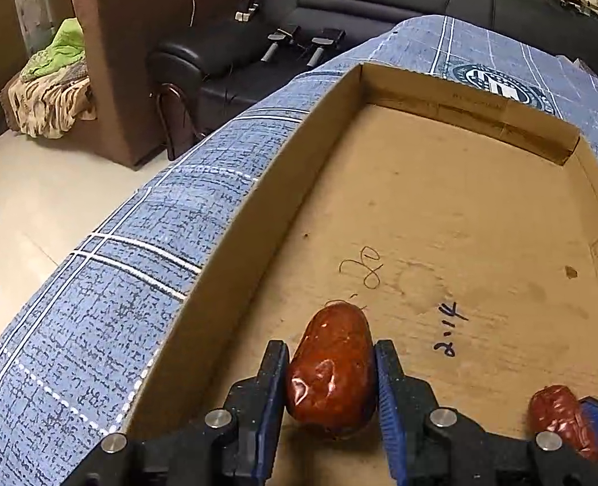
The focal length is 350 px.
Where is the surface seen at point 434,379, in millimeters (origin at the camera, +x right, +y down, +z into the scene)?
(55, 56, 129)

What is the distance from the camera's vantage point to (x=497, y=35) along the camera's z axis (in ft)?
1.70

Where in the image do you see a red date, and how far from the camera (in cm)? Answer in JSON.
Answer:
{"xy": [329, 379], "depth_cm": 9.6}

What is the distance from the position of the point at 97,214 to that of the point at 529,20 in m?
1.88

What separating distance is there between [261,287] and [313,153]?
0.299 feet

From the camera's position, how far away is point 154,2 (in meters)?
1.04

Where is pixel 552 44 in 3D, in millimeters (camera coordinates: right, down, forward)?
(896, -745, 882)

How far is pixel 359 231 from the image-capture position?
18.4 cm

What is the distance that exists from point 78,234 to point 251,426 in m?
1.51

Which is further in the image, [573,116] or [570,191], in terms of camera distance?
[573,116]

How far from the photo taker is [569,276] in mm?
163

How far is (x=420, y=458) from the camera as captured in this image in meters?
0.07

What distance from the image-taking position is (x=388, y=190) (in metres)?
0.21

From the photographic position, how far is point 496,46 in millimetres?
473

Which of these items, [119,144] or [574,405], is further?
[119,144]

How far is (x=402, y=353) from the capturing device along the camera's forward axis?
13.7cm

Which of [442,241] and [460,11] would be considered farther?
[460,11]

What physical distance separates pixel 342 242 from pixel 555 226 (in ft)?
0.49
